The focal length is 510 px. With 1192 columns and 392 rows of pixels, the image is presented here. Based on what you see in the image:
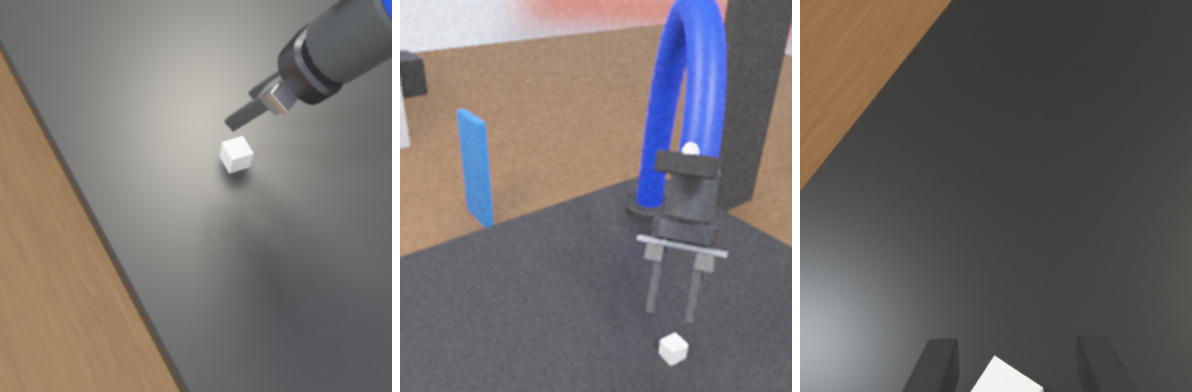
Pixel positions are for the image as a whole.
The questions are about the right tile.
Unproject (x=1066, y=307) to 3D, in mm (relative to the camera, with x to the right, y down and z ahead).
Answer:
(32, 51, 229)

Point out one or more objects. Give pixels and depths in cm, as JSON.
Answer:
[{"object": "cube", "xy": [1003, 389], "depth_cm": 19.4}]

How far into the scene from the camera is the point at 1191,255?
9.24 inches

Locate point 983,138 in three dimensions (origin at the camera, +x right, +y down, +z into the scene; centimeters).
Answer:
(-0.7, -3.1, 28.0)

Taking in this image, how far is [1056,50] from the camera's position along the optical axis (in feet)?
1.001

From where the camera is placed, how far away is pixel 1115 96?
0.933ft

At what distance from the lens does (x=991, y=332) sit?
0.747ft

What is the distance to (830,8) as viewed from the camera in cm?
136.8

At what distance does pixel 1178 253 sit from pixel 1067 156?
7.5 centimetres

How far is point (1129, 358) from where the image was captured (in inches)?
8.48

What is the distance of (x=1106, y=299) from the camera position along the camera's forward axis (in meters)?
0.229

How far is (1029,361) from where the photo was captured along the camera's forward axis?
219 millimetres
